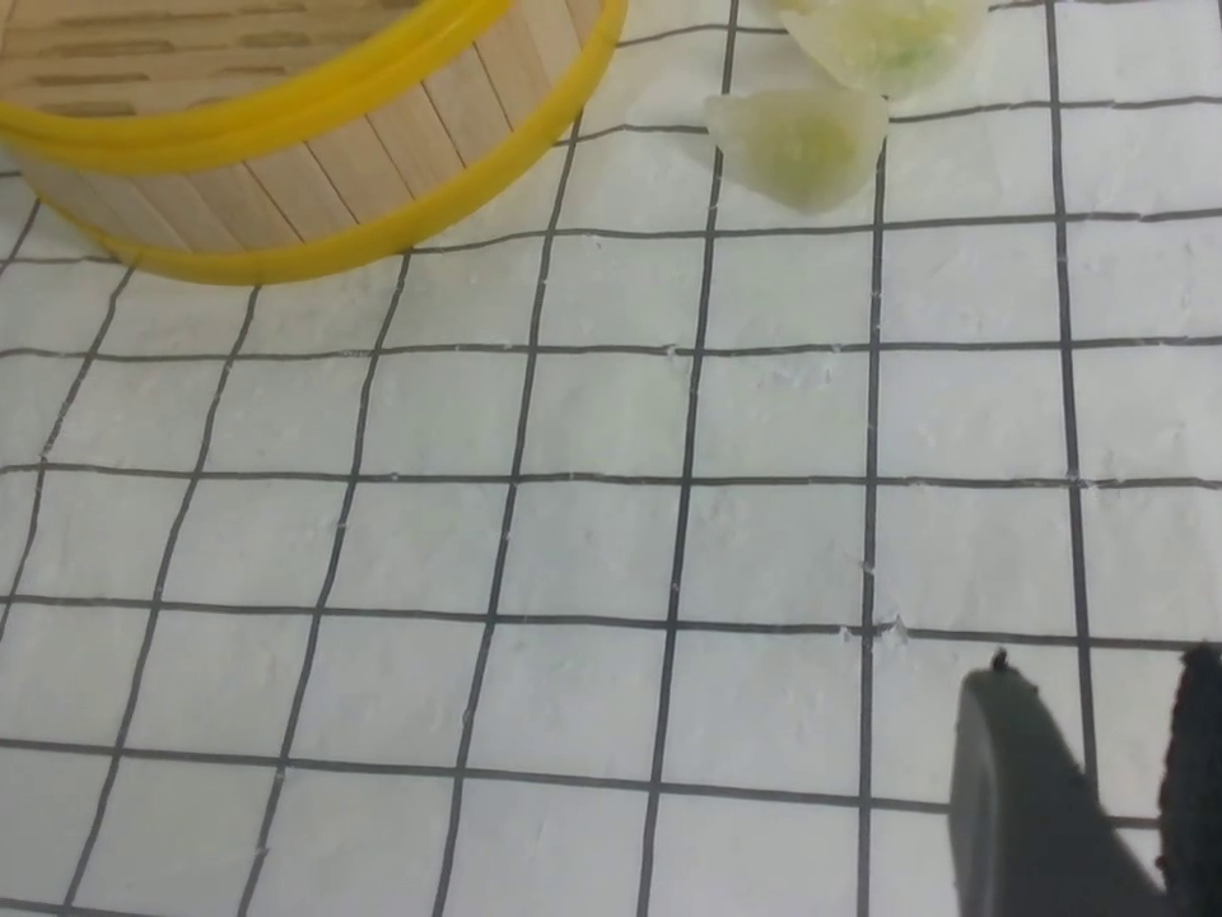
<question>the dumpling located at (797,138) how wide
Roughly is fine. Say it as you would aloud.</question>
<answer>Thirty-three millimetres</answer>
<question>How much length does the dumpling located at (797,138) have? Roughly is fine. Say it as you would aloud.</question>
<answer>Forty-seven millimetres</answer>
